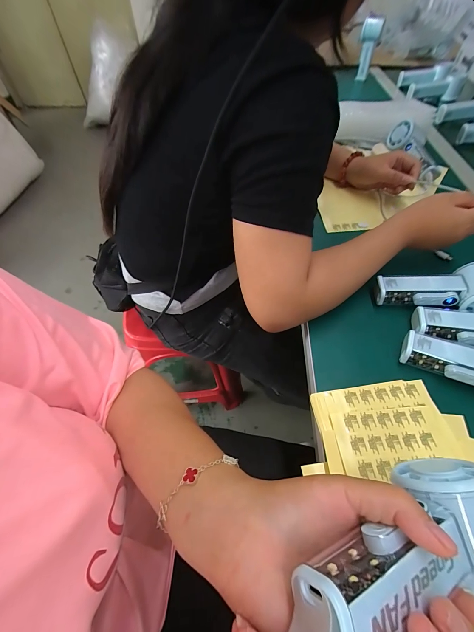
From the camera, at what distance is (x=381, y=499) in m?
0.14

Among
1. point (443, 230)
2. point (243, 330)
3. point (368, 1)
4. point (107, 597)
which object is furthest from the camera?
point (368, 1)

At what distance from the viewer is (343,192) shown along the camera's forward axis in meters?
0.55

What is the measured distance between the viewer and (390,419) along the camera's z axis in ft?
0.91

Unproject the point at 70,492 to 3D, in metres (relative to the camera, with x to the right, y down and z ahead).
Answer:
(-0.110, 0.116, 0.177)

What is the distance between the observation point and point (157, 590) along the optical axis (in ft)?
0.92

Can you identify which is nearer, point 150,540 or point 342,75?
point 150,540

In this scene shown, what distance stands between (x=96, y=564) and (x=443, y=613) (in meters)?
0.21

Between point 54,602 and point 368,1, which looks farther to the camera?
point 368,1

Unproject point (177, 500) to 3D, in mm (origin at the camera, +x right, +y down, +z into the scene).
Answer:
(-37, 114, 167)

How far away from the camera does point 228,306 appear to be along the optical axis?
0.57m

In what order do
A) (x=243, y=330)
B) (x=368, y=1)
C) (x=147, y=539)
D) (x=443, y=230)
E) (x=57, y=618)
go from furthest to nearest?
(x=368, y=1) > (x=243, y=330) > (x=443, y=230) > (x=147, y=539) > (x=57, y=618)

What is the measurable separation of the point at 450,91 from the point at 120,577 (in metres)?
1.29

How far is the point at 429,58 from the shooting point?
102.4cm

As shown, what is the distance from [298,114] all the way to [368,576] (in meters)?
0.36

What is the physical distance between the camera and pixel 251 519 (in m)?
0.14

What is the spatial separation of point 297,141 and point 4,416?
1.125 feet

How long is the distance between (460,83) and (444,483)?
112.2 cm

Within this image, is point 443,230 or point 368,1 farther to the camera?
point 368,1

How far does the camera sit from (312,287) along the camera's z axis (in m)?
0.32

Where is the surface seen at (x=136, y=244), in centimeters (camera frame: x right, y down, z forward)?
(-17.7, -12.6, 47.1)

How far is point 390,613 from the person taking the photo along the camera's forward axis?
0.11 metres

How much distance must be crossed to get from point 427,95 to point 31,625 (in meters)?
1.29
